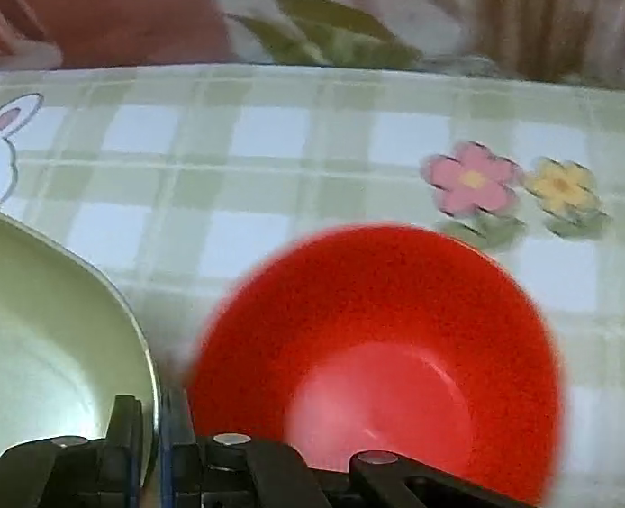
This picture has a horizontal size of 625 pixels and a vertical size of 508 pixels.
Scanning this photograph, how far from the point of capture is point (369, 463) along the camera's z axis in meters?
0.09

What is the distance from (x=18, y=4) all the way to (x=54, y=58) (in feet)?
0.18

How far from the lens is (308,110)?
32.2 cm

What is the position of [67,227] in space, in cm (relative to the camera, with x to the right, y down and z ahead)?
(-11.5, -1.3, 30.2)

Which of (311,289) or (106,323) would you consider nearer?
(106,323)

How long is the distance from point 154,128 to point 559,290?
8.10 inches

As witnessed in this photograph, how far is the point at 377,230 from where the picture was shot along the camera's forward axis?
22.8 cm

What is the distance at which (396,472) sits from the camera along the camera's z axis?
8.9cm

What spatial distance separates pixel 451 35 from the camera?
1.150ft

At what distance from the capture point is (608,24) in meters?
0.32

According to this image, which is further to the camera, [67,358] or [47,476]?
[67,358]

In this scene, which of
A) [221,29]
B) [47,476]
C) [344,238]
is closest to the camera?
[47,476]

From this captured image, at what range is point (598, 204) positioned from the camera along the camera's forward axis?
0.28 metres

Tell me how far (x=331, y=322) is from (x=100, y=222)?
0.13 m

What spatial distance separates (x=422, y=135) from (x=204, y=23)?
0.14 m

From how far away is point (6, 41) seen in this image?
38.0 cm

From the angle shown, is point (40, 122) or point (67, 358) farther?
point (40, 122)

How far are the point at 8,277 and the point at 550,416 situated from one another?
0.16m

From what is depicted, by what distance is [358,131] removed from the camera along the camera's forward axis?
1.021 feet

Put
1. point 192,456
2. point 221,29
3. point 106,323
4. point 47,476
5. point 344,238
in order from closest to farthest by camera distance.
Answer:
1. point 47,476
2. point 192,456
3. point 106,323
4. point 344,238
5. point 221,29

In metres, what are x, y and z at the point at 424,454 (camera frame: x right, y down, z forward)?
(0.043, 0.071, 0.235)

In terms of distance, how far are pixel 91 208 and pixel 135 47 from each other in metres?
0.13

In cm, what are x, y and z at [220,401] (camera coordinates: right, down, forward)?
(-2.9, 4.8, 21.3)
